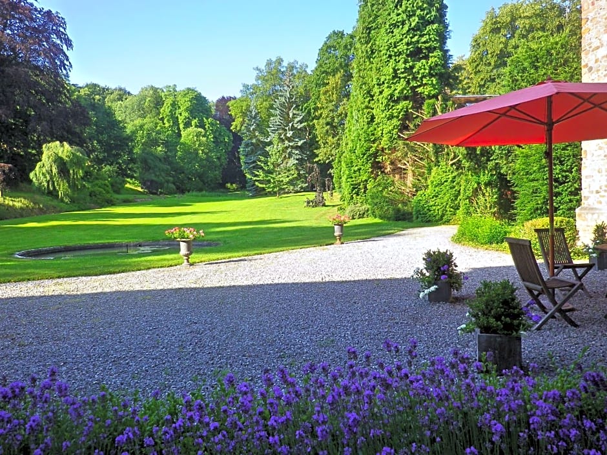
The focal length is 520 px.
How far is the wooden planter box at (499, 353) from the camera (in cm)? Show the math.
Edges: (477, 352), (522, 352)
Real span ≈ 32.2 cm
Span in the image = 522 - 477 = 45 px
Depth = focal length * real span / span in the image = 520 * 32.2 / 45 = 372.1 cm
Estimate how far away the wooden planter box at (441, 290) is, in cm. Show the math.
Edges: (427, 295), (452, 295)
Real span ≈ 29.4 cm
Span in the image = 452 - 427 = 25 px
Depth = focal length * real span / span in the image = 520 * 29.4 / 25 = 611.5 cm
